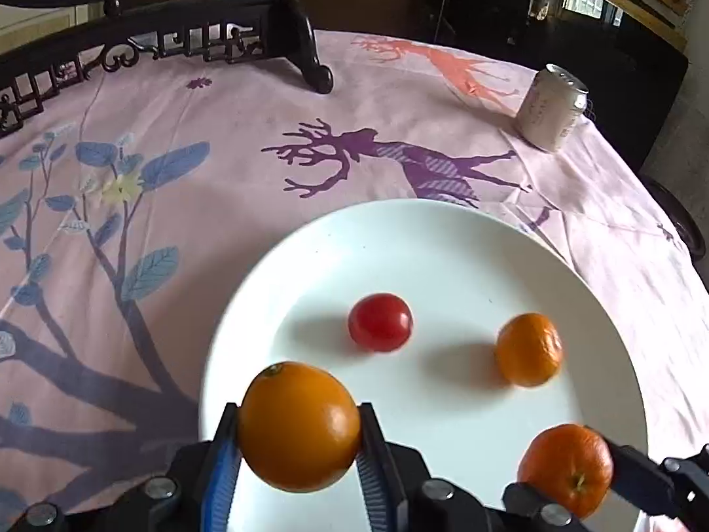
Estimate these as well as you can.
> relative to the camera, is the large orange mandarin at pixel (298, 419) farther or closer than the small red tomato at pixel (381, 318)?
closer
> Compared with the plate at pixel (465, 271), which side is the large orange mandarin on in the image, left or right?
left
> Is the plate at pixel (465, 271) a place that the large orange mandarin reaches by moving closer to the camera or farther from the camera?
farther
> The small red tomato at pixel (381, 318) doesn't move. Which direction in the frame, up or down, does the large orange mandarin have to travel to reach it?
up
> Picture-wise, does getting the plate at pixel (465, 271) to the large orange mandarin require moving it down or up?
down
> So the gripper opens to 7.3 cm. Is the large orange mandarin narrow enough for it? (Y/N)
Y.
> Looking at the gripper camera image, is the small red tomato at pixel (381, 318) wider than 2 cm? (Y/N)
Y.
